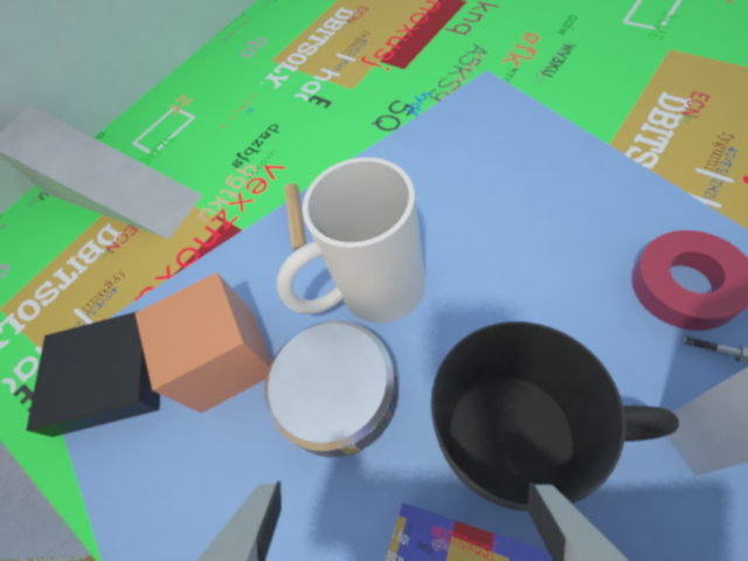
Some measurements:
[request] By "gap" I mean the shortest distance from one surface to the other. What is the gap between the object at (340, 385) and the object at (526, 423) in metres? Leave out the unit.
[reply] 0.029
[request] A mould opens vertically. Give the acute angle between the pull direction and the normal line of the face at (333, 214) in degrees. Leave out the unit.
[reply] 90
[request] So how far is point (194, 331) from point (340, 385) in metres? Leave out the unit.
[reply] 0.100
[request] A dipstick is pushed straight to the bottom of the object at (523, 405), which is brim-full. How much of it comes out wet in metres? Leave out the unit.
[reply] 0.071
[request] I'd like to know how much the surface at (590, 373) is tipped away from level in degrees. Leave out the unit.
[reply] 89
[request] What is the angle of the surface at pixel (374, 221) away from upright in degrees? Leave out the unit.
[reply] 0
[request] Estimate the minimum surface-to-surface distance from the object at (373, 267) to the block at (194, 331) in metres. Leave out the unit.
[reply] 0.032
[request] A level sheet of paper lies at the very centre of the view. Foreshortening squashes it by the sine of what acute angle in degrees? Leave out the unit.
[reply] 59
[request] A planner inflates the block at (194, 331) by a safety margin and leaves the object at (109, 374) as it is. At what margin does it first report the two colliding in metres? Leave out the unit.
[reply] 0.016
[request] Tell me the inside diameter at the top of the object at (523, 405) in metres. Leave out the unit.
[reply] 0.088
